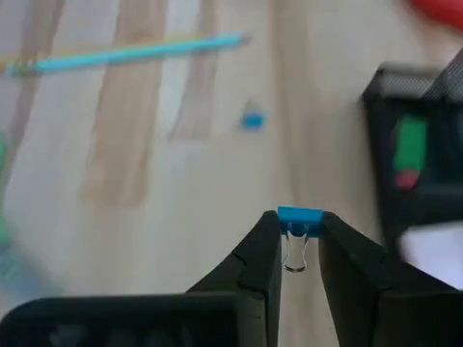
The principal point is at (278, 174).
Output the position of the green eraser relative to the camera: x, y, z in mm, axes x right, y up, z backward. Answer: (102, 12, -244)
